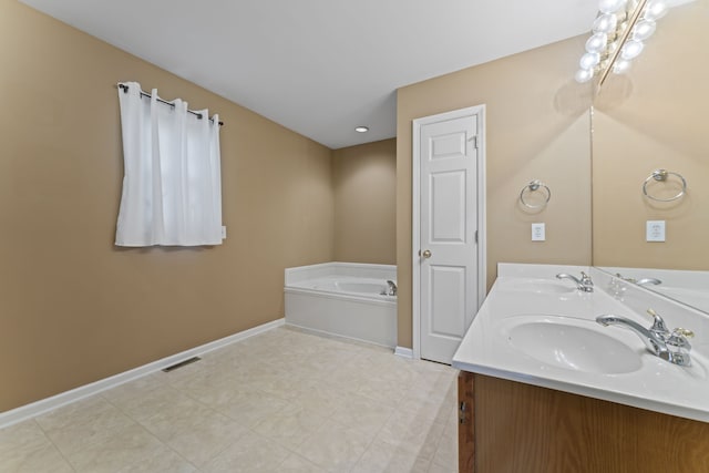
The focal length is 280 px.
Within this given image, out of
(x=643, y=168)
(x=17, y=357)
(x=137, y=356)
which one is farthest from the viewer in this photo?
(x=137, y=356)

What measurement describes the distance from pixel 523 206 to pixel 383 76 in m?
1.58

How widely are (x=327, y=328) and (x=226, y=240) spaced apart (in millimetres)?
1427

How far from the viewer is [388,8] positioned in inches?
67.2

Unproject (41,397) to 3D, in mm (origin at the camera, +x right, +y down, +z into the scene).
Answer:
(-1943, 997, 1723)

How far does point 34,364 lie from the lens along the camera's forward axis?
171 centimetres

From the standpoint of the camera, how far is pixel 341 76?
2.43 meters

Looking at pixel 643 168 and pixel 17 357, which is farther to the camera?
pixel 17 357

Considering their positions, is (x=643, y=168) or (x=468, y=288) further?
(x=468, y=288)

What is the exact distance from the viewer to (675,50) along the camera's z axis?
3.37ft

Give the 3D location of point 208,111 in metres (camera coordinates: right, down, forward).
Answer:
(-1.40, -1.20, 2.66)

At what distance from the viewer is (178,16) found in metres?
1.76

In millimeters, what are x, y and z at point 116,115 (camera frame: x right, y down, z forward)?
(-1754, -892, 2049)

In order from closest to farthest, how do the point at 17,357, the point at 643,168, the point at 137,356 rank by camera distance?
the point at 643,168, the point at 17,357, the point at 137,356

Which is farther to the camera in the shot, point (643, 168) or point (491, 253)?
point (491, 253)

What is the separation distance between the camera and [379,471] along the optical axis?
51.1 inches

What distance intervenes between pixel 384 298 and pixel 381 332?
0.34 m

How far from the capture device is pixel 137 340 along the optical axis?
2.16 m

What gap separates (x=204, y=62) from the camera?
2236mm

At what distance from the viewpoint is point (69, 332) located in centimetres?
184

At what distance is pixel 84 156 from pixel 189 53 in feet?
3.48

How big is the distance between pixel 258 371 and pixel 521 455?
81.3 inches

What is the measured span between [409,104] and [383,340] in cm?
226
